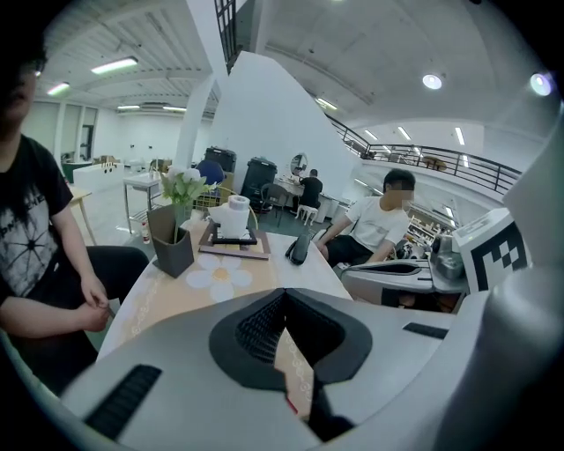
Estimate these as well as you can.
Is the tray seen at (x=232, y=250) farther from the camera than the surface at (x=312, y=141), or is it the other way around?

surface at (x=312, y=141)

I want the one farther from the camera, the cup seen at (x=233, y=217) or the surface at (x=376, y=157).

surface at (x=376, y=157)

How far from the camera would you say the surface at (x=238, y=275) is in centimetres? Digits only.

35.2

